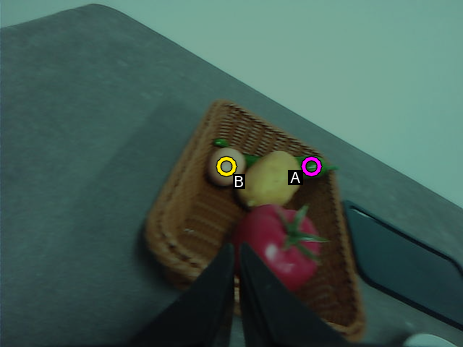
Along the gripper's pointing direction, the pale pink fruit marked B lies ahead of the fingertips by 23.9 cm.
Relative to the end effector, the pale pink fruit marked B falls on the left.
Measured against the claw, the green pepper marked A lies right.
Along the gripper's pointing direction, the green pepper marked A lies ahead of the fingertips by 30.7 cm.
